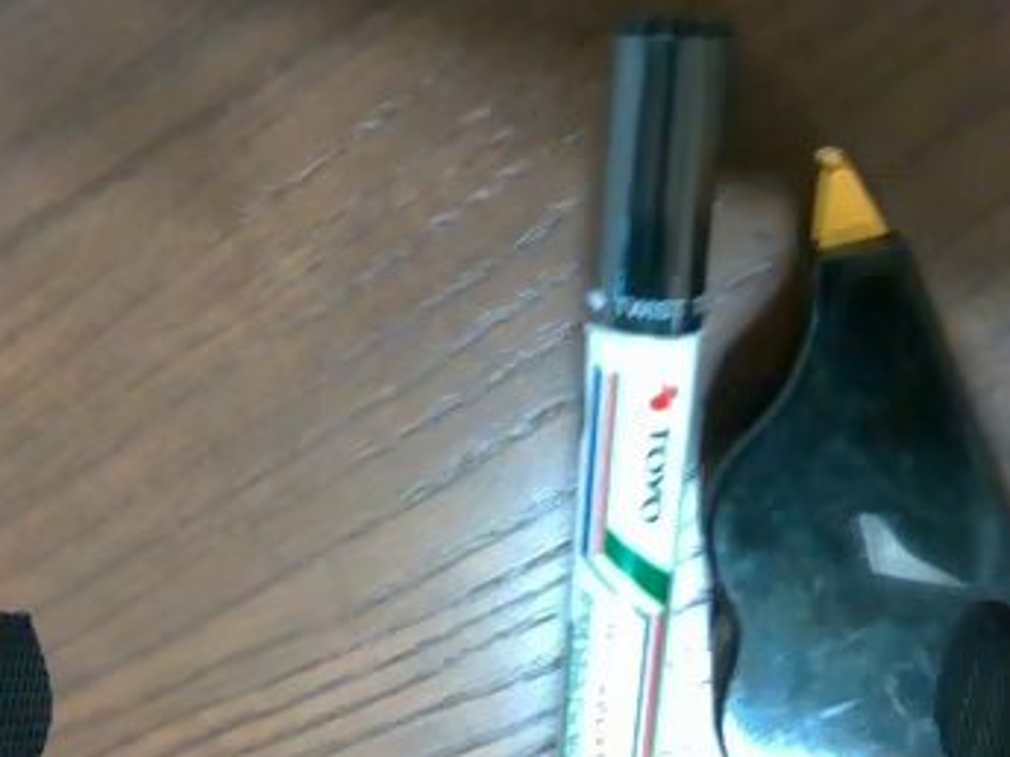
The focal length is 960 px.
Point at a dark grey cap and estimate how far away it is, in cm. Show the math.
Position in the image: (670, 54)
Opposite edges: (648, 328), (676, 21)
Size in the image = sqrt((676 - 648)^2 + (328 - 21)^2) = 308 px
Actual size ≈ 3.7 cm
Distance from the camera = focal length * actual size / size in the image = 960 * 3.7 / 308 = 11.5 cm
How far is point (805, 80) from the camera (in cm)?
12.0
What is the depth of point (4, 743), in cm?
8.9
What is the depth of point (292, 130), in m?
0.135
